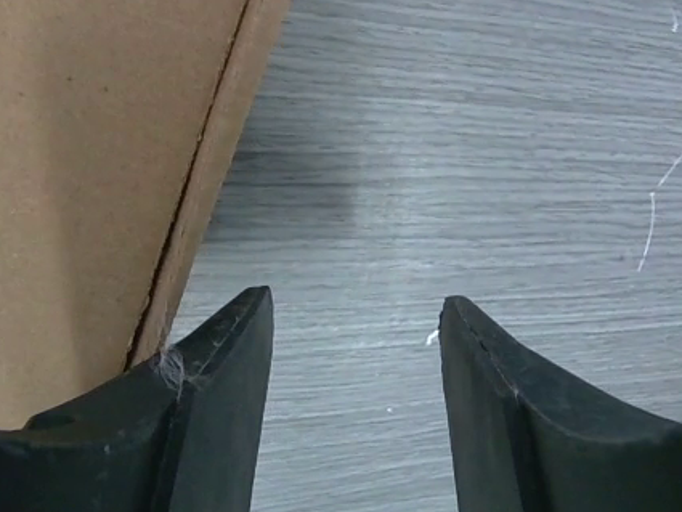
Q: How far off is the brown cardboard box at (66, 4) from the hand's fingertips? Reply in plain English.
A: It measures 89 millimeters.
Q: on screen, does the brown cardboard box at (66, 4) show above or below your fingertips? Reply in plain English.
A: The brown cardboard box at (66, 4) appears above the fingertips in the frame.
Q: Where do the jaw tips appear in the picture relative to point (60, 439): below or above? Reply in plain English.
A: In the picture, the jaw tips are above point (60, 439).
